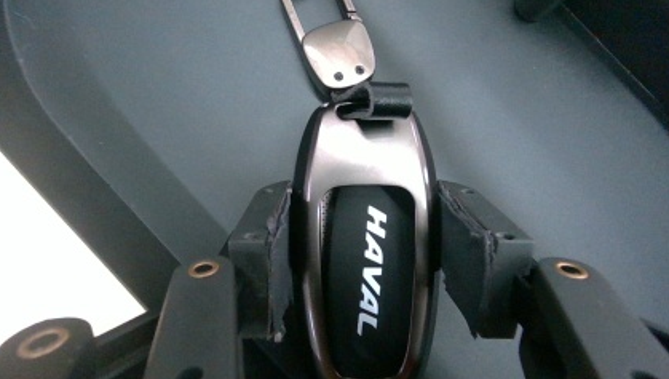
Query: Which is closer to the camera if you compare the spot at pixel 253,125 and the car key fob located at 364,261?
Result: The car key fob located at 364,261
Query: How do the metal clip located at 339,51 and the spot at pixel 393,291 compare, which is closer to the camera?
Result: The spot at pixel 393,291
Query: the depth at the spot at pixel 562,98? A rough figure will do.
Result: 12 cm
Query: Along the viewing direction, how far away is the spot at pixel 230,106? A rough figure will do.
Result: 11 cm
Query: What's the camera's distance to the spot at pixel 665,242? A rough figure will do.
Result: 11 cm
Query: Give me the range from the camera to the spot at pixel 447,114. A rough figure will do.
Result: 11 cm
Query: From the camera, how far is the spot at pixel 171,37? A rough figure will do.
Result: 11 cm
